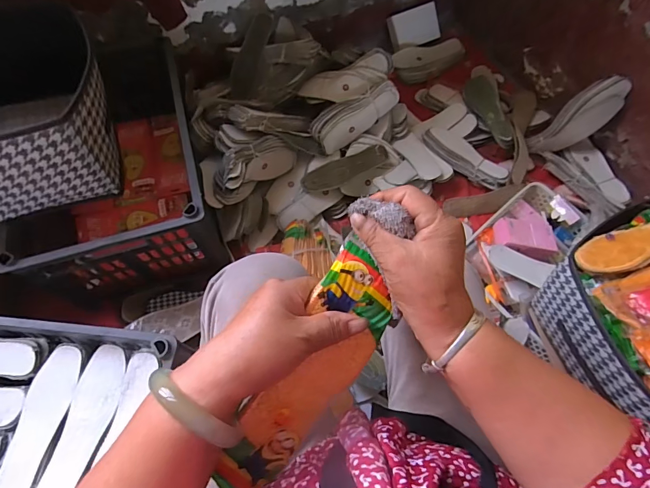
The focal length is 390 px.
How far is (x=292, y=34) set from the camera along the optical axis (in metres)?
1.042

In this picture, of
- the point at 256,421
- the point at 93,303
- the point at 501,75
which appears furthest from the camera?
the point at 501,75

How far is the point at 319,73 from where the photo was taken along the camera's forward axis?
1.049 meters

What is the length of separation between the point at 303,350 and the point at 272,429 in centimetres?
8.4

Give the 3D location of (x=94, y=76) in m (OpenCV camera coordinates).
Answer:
(-0.360, -0.262, 0.605)

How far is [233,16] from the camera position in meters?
0.963

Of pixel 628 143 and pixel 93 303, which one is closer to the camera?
pixel 93 303

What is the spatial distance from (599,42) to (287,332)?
43.71 inches

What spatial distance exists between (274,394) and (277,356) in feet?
0.190

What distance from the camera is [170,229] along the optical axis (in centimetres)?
68.6

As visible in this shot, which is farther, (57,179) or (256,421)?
(57,179)

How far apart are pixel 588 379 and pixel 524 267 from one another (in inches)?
9.41

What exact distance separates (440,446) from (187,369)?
8.17 inches

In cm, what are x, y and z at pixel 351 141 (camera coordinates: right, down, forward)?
(6.5, -25.6, 96.5)

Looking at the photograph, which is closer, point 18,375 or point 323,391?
point 323,391

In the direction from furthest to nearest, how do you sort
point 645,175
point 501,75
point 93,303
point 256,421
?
1. point 501,75
2. point 645,175
3. point 93,303
4. point 256,421

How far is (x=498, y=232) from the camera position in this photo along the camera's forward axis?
0.821 m

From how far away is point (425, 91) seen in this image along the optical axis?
1.135 m

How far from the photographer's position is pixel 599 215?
32.72 inches

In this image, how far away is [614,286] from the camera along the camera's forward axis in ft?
1.876

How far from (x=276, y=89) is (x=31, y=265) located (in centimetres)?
68.1

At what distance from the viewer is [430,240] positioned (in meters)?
0.275

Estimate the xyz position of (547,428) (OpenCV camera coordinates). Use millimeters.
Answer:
(148, 123, 258)
